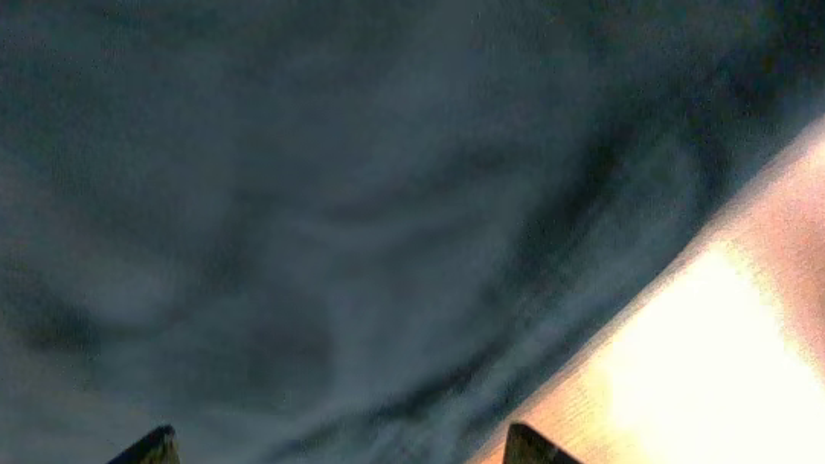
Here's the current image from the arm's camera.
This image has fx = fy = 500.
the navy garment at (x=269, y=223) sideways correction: left by 2 cm
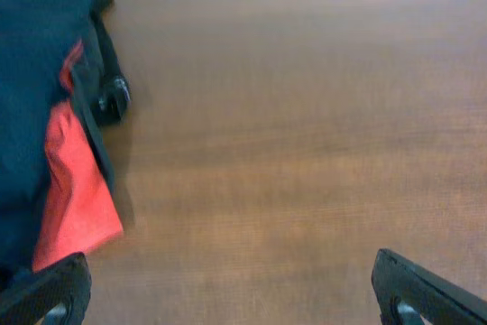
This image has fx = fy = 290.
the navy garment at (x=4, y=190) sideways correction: left by 17 cm
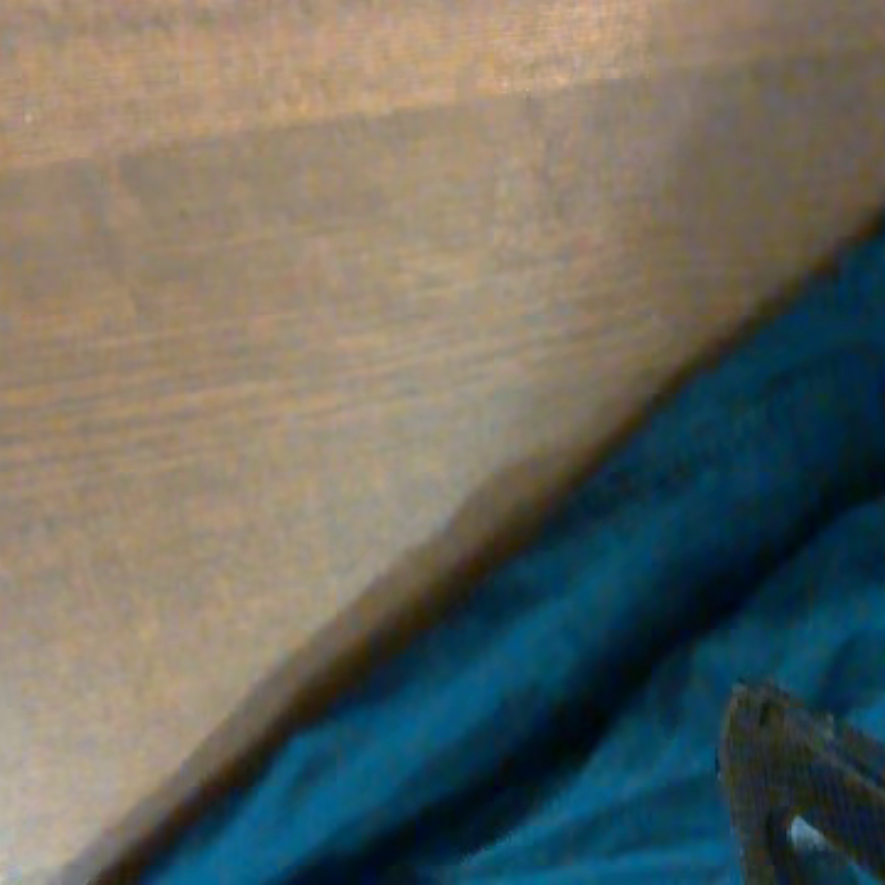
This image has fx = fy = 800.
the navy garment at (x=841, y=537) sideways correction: right by 19 cm
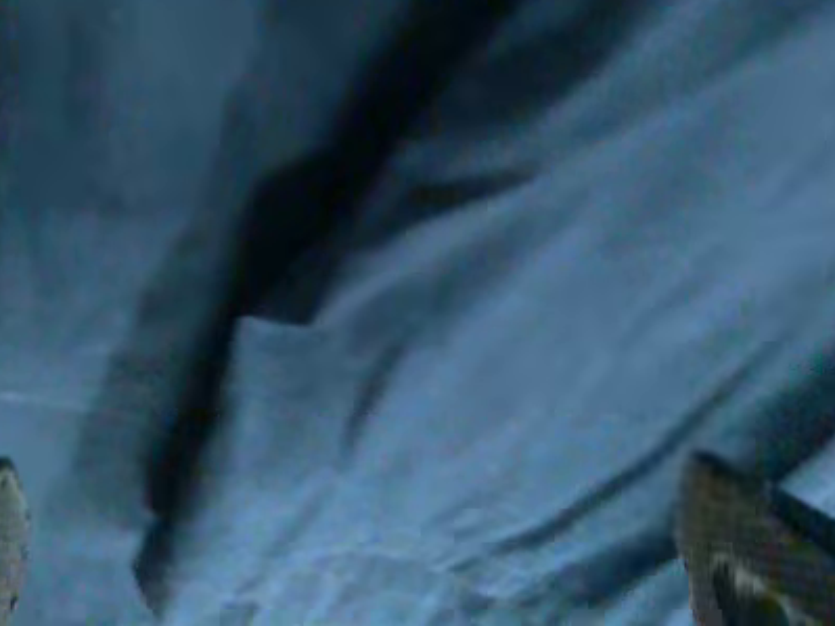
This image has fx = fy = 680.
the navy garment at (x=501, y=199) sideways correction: right by 3 cm
